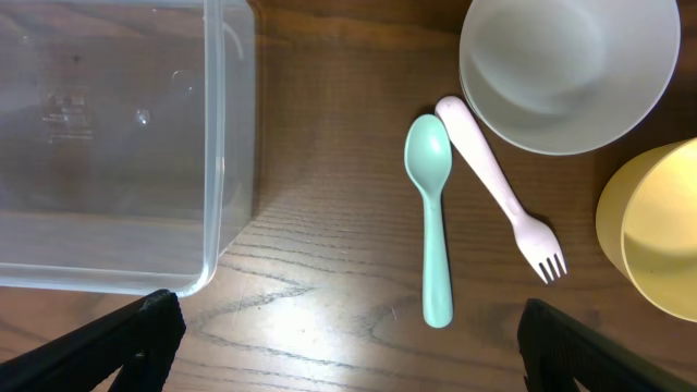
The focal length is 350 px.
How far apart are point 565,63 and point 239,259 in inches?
10.94

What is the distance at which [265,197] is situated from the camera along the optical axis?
27.0 cm

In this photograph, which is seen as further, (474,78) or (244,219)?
(244,219)

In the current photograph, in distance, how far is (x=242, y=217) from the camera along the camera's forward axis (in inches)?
10.76

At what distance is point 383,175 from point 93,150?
226 mm

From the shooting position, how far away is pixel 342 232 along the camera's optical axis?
0.270m

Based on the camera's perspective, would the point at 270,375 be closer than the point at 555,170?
No

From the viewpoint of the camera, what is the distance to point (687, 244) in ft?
0.827

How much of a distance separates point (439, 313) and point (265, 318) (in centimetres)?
13.9

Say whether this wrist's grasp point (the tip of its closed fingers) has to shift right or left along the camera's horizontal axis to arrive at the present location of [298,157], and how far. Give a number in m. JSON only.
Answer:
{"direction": "left", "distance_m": 0.034}

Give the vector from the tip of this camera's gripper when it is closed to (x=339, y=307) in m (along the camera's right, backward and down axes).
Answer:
(-0.005, -0.185, 0.055)

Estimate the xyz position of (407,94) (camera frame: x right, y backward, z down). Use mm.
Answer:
(45, -252, -72)

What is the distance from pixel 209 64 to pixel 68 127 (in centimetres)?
12.4

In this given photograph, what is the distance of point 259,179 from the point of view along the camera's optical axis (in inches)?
10.56

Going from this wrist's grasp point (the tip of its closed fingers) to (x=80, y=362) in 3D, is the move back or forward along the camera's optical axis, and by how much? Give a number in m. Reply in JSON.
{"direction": "back", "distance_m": 0.031}

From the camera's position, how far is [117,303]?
0.957 feet

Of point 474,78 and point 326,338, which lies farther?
point 326,338

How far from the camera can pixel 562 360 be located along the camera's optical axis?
7.7cm

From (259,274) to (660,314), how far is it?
307mm

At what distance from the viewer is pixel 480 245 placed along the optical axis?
26.5 cm

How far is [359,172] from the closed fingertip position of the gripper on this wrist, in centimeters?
17.6

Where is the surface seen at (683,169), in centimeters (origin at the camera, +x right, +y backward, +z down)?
(23.5, -24.4, -1.8)

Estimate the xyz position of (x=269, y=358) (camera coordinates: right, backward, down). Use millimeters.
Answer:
(-63, -291, 136)

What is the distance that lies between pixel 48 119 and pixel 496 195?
34.5 centimetres

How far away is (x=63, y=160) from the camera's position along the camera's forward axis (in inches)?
10.82
